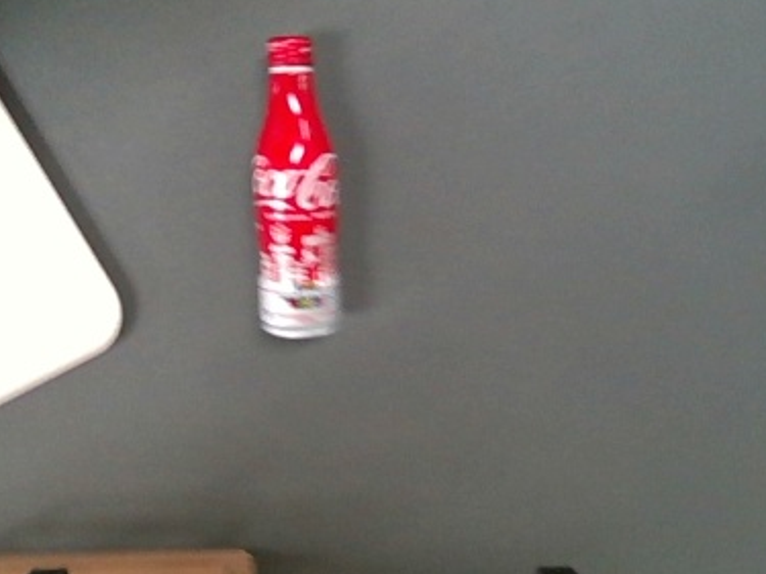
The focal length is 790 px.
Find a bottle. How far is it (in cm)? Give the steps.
Position in the image: (297, 168)
Edges: (293, 37), (298, 337)
Apparent span = √((298 − 293)² + (337 − 37)²) = 300 px
Real span ≈ 18.9 cm
Depth = focal length × real span / apparent span = 790 × 18.9 / 300 = 49.8 cm
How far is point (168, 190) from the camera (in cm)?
53.5
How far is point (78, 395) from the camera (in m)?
0.574
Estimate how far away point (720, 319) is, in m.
0.547
